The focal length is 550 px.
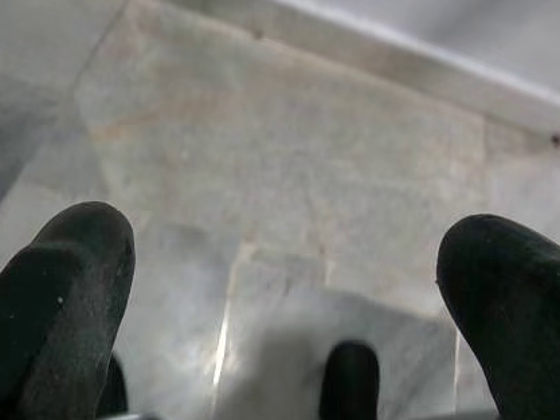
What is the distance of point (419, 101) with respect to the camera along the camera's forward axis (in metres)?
0.811

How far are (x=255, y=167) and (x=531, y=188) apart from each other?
1.444ft

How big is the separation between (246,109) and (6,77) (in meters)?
0.298

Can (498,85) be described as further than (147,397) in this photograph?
Yes

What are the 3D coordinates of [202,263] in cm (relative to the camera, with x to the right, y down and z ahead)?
(-9.5, 6.6, 65.8)

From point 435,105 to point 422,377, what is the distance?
39.0 centimetres

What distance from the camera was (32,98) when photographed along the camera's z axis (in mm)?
632

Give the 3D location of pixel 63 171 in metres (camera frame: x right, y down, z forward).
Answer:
(-0.255, -0.045, 0.628)

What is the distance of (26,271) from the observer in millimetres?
70

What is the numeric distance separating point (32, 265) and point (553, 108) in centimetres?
86.2

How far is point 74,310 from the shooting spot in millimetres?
69

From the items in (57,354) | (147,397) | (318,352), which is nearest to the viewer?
(57,354)

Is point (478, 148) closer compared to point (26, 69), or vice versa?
point (26, 69)

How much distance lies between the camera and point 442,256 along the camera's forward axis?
4.13 inches

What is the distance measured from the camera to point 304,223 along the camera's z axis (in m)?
0.712

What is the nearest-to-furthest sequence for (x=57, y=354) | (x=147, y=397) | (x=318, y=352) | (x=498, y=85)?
(x=57, y=354), (x=147, y=397), (x=318, y=352), (x=498, y=85)

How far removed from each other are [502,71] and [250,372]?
52.6 cm

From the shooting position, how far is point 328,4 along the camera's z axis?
685 millimetres

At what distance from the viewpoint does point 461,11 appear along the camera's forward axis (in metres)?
0.659

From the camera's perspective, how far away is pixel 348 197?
0.740 metres

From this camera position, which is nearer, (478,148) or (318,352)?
(318,352)

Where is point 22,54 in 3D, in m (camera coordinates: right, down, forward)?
(-0.314, -0.189, 0.637)

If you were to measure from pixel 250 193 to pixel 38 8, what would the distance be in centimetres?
35.4
